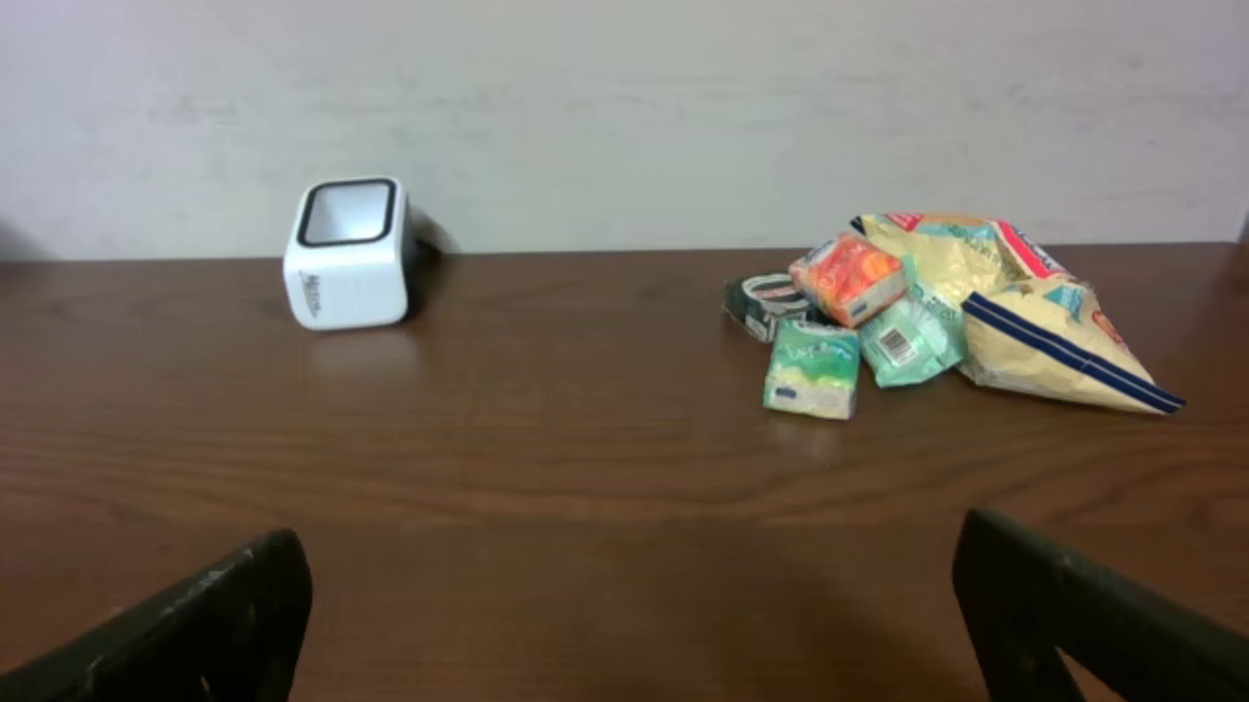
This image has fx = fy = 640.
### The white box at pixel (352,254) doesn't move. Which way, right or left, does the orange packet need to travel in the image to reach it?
left

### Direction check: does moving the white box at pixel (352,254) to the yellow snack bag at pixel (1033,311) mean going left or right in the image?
right

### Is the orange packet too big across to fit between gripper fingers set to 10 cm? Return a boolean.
false

